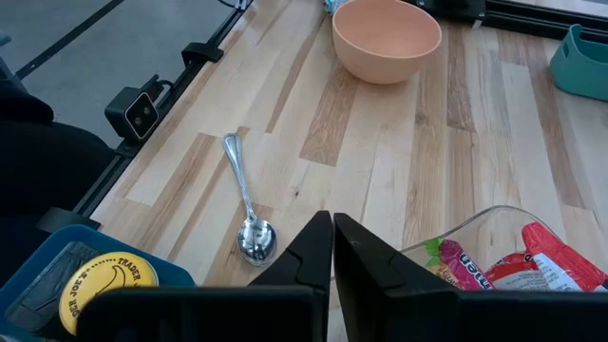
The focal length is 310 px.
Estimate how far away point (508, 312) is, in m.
0.04
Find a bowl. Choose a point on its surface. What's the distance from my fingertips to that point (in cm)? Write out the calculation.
Where the fingertips would meet: pixel (333, 224), depth ≈ 10.9 cm
Bowl: pixel (387, 33), depth ≈ 47.2 cm
Ahead = object depth - fingertip depth = 47.2 - 10.9 = 36.3 cm
Right of the fingertips ≈ 11.8 cm
Down from the fingertips ≈ -23.2 cm
Distance = sqrt(ahead^2 + right^2 + down^2) = sqrt(36.3^2 + 11.8^2 + (-23.2)^2) = 44.7 cm
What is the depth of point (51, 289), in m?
0.20
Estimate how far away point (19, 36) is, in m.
1.86
